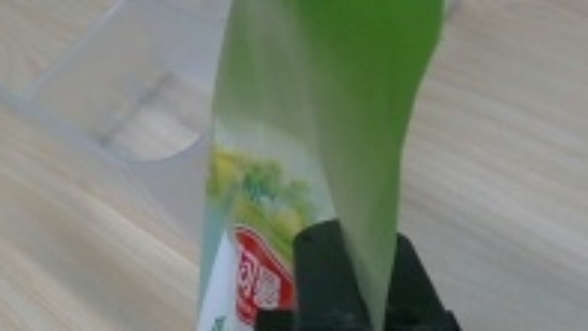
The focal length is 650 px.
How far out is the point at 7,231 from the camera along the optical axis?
0.348 m

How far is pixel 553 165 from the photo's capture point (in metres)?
0.303

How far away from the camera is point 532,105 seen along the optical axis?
1.066ft

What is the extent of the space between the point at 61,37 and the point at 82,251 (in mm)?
173

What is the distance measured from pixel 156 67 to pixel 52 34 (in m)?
0.103

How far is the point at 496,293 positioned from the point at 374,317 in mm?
209

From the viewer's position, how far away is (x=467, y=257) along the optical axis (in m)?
0.284

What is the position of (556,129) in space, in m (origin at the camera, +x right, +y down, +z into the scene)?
(0.125, -0.016, 0.314)

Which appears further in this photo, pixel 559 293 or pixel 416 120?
pixel 416 120

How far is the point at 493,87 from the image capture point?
0.337 meters

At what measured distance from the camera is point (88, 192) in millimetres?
352

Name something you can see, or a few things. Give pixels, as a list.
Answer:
- pouch (323, 99)

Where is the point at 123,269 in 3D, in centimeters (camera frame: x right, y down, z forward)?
(-8.4, 5.2, 31.7)

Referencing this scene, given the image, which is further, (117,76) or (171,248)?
(117,76)

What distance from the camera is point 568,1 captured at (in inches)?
14.22

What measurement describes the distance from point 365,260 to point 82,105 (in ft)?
0.982

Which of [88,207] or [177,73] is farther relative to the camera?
[177,73]

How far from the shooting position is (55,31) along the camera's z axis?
0.441 metres
